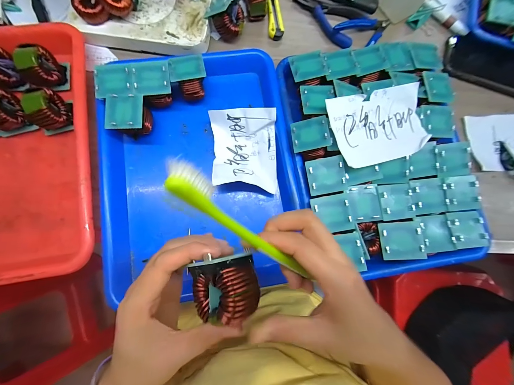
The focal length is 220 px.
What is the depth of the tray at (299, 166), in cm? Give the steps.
Edge pixels: (279, 61), (484, 255)
True size: about 39.9 cm
Size in pixels = sqrt((484 - 279)^2 + (255 - 61)^2) = 282 px
Distance = focal length * true size / size in pixels = 220 * 39.9 / 282 = 31.1 cm
